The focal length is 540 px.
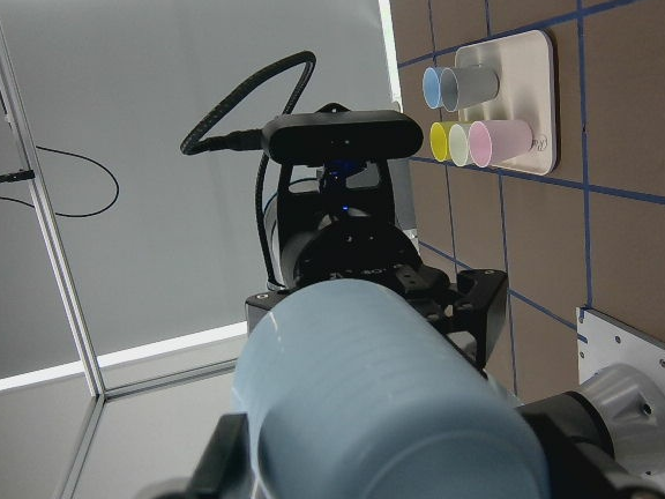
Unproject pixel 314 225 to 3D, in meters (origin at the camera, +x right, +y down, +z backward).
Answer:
(-0.010, -0.013, -0.294)

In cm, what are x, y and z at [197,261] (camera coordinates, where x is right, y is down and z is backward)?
(-60.8, 5.4, -244.3)

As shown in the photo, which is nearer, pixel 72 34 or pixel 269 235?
pixel 269 235

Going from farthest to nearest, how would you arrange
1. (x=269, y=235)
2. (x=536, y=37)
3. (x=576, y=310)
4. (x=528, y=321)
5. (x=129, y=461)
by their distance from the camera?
(x=129, y=461) → (x=528, y=321) → (x=576, y=310) → (x=536, y=37) → (x=269, y=235)

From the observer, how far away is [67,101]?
2.175 meters

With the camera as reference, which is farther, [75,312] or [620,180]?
[75,312]

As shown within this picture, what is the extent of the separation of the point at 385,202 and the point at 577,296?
65.5cm

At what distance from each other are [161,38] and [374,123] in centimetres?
216.9

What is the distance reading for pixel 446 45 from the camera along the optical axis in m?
1.102

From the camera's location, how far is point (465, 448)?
12.6cm

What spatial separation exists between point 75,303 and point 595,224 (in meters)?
1.174

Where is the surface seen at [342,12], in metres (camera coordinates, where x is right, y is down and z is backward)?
(0.042, -1.023, -2.296)

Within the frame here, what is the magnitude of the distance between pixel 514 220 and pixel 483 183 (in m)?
0.120

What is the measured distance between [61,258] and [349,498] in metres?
1.357

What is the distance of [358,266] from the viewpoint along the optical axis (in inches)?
11.21

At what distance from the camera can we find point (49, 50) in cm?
211.4

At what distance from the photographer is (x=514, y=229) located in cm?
99.6

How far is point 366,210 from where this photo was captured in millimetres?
311

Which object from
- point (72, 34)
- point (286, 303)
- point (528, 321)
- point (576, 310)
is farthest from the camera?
point (72, 34)

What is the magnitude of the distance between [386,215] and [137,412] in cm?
120.4

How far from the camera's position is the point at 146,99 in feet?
7.304

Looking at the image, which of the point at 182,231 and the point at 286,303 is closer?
the point at 286,303

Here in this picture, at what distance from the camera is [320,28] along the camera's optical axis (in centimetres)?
229.6
